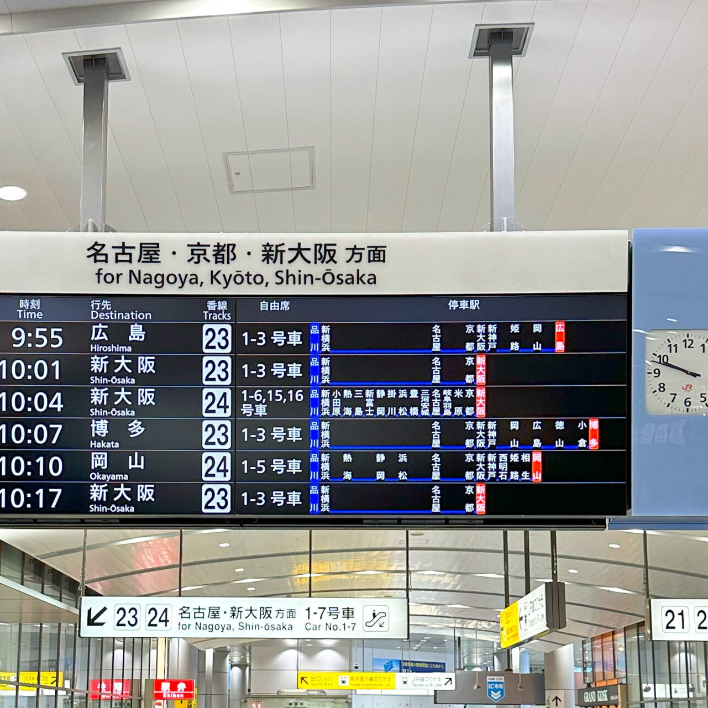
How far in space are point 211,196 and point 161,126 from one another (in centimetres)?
91

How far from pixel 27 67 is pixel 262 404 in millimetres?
1901

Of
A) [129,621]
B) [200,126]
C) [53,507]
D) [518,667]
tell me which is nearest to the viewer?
[53,507]

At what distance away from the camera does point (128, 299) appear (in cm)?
481

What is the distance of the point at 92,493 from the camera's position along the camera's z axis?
15.1ft

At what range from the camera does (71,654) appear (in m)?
21.5

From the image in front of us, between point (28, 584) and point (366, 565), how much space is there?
7223 millimetres

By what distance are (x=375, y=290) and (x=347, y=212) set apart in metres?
2.22

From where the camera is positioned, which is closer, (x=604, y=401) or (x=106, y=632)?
(x=604, y=401)

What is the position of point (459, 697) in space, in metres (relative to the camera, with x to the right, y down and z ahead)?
(2.49, 8.13, 27.32)

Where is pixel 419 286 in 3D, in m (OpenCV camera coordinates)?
(0.27, -0.28, 4.85)

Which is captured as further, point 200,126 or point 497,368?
point 200,126

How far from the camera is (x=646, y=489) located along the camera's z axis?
15.1 ft

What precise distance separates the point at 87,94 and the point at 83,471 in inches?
69.4

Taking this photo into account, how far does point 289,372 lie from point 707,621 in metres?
11.7

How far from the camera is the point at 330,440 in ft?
15.6

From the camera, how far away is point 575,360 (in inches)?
189

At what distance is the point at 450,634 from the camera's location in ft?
149

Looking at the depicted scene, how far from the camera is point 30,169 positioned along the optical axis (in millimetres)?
6268

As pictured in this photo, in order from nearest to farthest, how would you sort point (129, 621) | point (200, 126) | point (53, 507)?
1. point (53, 507)
2. point (200, 126)
3. point (129, 621)

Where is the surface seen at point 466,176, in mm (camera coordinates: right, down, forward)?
(612, -972, 6493)

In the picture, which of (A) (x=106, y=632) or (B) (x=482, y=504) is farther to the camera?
(A) (x=106, y=632)

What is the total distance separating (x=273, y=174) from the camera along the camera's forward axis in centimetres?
645
